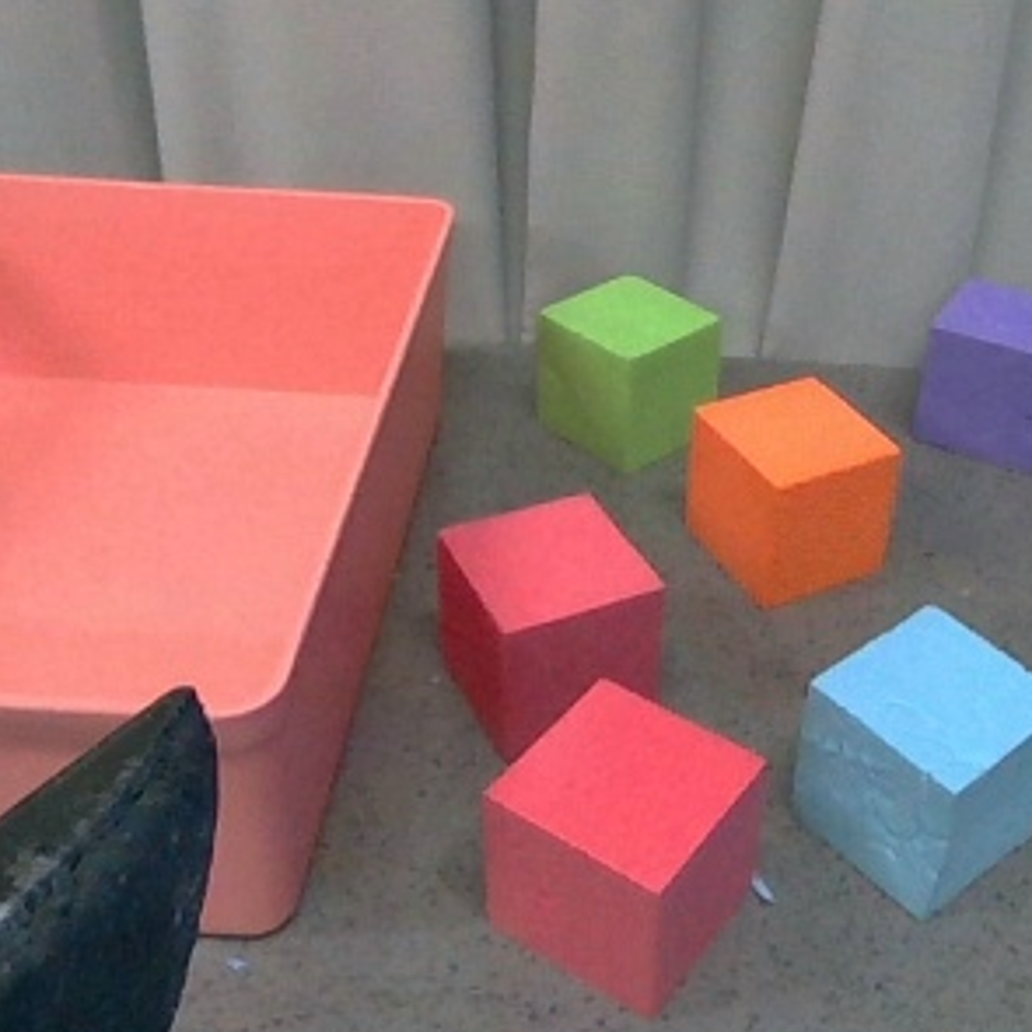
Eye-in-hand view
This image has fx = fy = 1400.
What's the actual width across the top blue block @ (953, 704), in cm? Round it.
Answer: 6 centimeters
